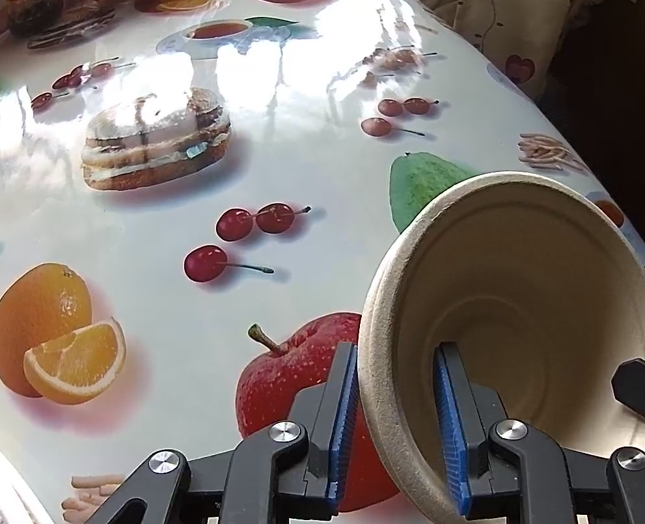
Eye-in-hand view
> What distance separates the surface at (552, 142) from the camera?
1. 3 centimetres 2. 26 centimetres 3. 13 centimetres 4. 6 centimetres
2
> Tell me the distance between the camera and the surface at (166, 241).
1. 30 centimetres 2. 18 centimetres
2
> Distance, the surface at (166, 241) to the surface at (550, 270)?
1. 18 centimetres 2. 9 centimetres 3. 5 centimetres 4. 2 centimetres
1
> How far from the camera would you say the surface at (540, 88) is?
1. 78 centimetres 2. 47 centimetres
2
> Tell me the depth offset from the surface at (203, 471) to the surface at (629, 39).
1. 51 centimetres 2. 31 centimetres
1
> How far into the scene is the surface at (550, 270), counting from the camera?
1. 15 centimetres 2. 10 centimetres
1
